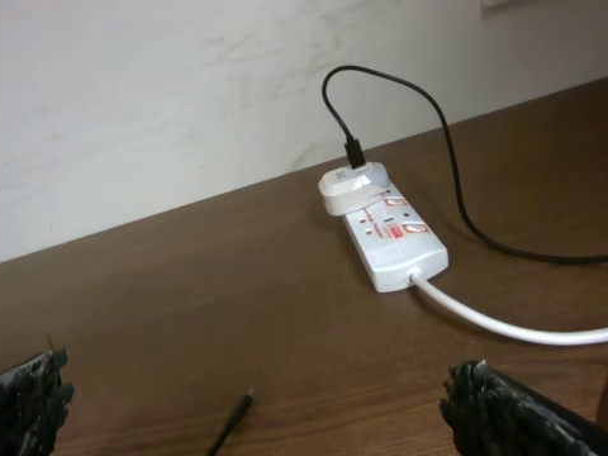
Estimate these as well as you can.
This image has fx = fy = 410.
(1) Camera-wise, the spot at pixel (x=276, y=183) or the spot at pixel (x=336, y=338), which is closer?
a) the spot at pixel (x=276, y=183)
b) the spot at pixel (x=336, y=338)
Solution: b)
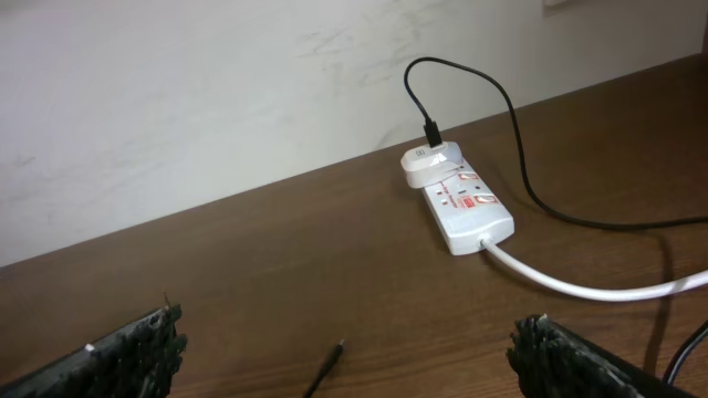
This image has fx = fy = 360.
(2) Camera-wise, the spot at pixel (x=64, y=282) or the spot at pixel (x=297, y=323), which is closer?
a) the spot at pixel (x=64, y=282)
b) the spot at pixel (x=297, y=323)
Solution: b)
